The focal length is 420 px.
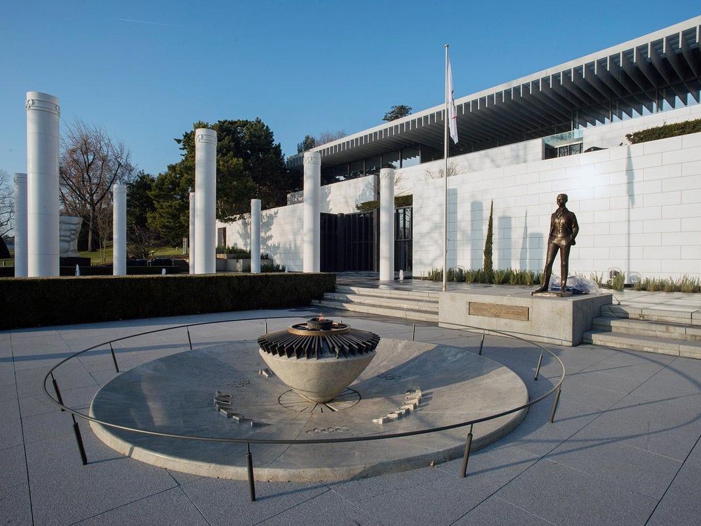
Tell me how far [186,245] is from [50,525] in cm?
5589

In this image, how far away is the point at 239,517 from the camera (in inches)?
123

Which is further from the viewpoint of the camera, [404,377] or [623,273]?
[623,273]

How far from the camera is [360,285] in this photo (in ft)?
65.4

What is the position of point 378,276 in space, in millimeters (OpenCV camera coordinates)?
(1887, 914, 27879)

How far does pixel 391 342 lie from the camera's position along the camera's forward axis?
8.13 metres

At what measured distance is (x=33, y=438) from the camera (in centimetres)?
466

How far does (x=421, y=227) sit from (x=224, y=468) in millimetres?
22937

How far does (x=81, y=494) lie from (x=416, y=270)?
23.1 metres

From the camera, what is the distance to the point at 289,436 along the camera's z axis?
4.55m

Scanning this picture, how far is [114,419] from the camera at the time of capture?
4771mm

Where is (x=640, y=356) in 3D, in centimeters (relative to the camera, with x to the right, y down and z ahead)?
(591, 189, 833)

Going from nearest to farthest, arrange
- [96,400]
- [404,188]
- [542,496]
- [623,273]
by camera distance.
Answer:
[542,496] < [96,400] < [623,273] < [404,188]

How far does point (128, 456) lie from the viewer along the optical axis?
4.14 m

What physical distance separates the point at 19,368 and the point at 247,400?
507 centimetres

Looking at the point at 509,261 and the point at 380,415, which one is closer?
the point at 380,415

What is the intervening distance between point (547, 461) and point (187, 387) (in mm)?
4822

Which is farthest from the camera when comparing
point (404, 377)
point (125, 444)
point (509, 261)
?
point (509, 261)

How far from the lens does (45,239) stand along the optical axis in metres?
14.8

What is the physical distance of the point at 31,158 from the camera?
575 inches

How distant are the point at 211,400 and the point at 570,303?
7836 mm

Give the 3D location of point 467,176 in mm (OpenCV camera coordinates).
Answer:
(6595, -4831, 23285)

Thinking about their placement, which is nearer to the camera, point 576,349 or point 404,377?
point 404,377
